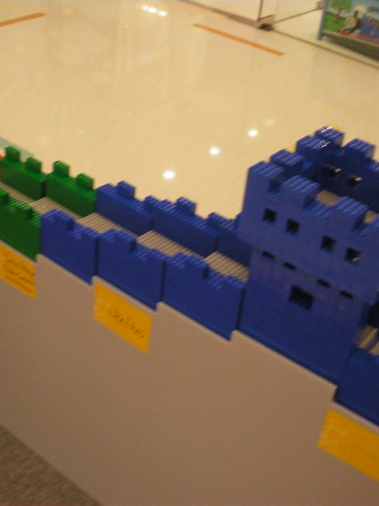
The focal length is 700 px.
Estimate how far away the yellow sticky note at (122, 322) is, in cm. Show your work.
Opposite edges: (96, 283), (146, 352)
Real span ≈ 13.5 cm
Span in pixels = √((146 − 96)² + (352 − 283)²) = 85 px
Distance from the camera = focal length × real span / span in pixels = 700 × 13.5 / 85 = 111.2 cm
